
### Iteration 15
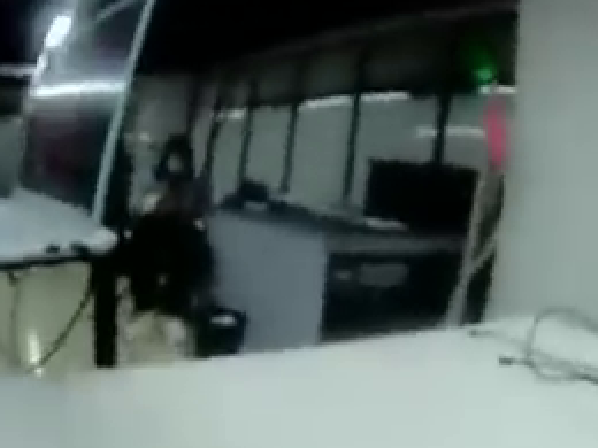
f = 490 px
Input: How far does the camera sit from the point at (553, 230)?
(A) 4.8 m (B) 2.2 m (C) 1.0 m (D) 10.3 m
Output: (B)
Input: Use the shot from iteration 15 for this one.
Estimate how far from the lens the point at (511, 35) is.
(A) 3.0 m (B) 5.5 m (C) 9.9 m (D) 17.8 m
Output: (A)
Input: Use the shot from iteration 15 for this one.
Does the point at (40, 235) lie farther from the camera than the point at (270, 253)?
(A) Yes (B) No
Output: (B)

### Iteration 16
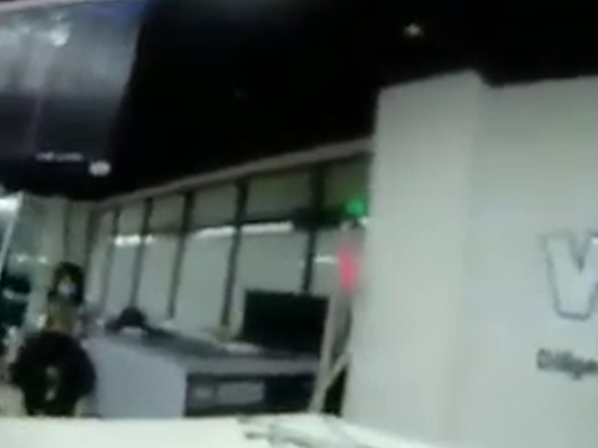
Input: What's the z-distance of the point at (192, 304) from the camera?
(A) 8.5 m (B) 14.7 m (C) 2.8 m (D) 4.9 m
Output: (D)
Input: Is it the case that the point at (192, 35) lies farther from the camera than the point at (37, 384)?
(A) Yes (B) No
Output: (A)
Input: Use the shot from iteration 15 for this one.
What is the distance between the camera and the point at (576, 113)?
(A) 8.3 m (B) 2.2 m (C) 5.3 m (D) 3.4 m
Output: (B)
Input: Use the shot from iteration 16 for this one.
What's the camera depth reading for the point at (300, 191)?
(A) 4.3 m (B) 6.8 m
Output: (A)
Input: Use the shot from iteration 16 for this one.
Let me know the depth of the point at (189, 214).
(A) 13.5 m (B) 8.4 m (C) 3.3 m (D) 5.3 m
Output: (D)
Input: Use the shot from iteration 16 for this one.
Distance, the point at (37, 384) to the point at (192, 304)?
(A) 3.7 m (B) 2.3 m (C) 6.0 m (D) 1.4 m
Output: (B)
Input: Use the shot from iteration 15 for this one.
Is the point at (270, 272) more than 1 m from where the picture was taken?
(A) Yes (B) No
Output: (A)
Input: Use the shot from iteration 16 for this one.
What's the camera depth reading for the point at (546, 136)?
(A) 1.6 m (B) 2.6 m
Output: (B)
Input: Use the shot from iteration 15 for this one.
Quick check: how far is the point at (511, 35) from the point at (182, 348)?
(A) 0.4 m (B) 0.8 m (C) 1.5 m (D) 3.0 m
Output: (D)
